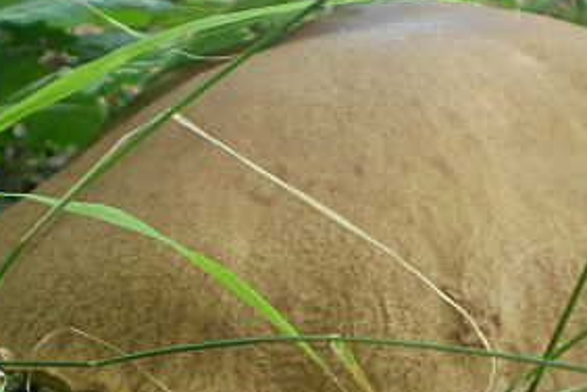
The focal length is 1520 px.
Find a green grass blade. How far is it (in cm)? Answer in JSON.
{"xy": [194, 259], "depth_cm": 29.8}
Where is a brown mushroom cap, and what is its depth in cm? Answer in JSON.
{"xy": [427, 199], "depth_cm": 32.4}
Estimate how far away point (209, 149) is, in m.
0.338
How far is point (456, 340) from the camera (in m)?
0.313
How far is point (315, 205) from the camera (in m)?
0.315
